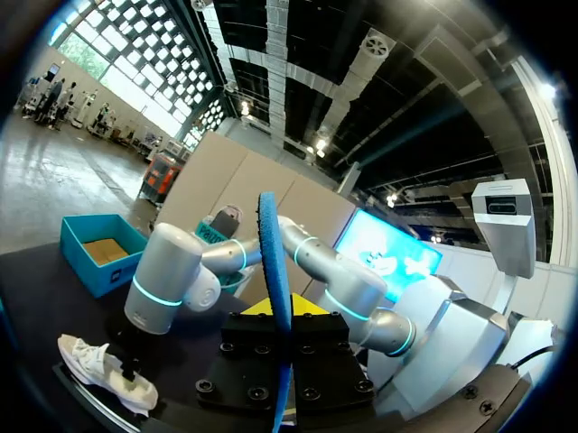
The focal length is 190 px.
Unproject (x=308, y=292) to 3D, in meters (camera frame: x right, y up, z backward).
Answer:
(0.247, -0.856, -2.159)

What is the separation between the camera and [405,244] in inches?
63.62

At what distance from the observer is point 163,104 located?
5.421 metres

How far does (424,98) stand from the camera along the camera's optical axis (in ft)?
8.744

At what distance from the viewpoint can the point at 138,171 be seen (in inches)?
189.06

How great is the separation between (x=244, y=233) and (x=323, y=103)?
190.65 inches

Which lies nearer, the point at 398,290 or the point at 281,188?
the point at 398,290

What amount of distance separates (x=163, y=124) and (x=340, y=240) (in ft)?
27.143

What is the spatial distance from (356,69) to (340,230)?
3410 mm

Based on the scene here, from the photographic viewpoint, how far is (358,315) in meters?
0.335

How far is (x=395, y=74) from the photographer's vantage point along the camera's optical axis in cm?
264.6

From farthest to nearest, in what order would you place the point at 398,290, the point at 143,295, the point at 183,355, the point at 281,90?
the point at 281,90
the point at 398,290
the point at 183,355
the point at 143,295

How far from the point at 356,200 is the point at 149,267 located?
820.8cm

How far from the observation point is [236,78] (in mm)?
5588

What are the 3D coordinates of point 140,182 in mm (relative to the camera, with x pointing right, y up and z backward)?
(-4213, 1099, -4198)

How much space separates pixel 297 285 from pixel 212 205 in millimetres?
1539

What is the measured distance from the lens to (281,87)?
186.85 inches

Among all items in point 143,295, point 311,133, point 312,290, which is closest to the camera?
point 143,295

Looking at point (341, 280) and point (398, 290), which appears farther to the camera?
point (398, 290)

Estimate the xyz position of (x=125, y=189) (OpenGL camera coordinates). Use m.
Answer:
(-3.671, 0.708, -3.142)

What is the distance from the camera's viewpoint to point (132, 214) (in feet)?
8.475

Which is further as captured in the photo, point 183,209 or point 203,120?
point 203,120

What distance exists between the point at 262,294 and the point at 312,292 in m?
0.618
